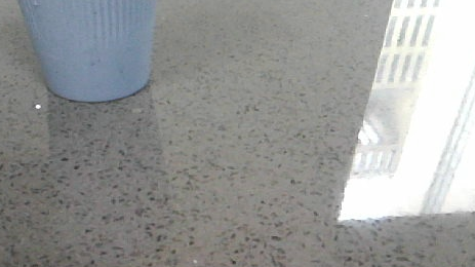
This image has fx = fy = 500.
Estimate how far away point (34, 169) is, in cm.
21.5
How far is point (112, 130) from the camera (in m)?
0.241
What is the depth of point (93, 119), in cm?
24.9
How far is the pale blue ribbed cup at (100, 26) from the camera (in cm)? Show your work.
Physical size ≈ 6.1 cm
Edge pixels: (28, 26), (154, 26)
Size in pixels = 154 − 28 = 126 px
Depth = focal length × physical size ÷ size in pixels = 500 × 6.1 ÷ 126 = 24.2 cm
